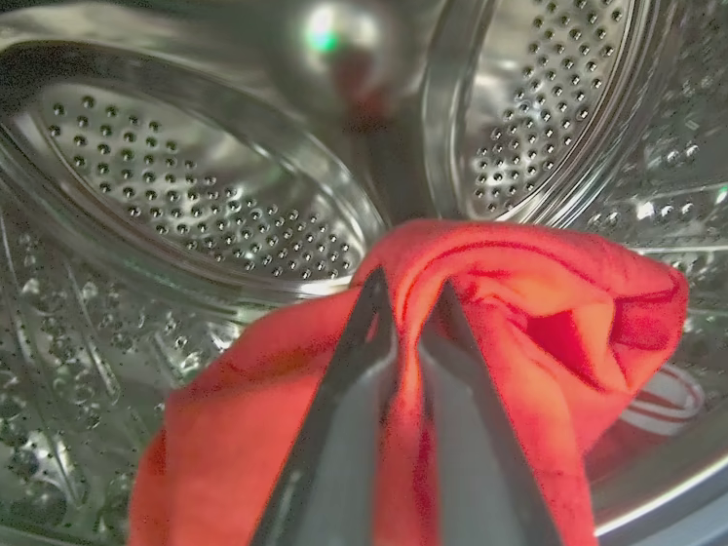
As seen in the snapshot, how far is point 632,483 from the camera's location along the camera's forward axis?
0.226 meters

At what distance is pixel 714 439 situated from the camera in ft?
0.676

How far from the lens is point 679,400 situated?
24.3 cm

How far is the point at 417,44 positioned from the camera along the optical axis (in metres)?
0.358

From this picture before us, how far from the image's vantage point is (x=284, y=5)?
1.077 ft

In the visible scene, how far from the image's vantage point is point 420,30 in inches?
13.92
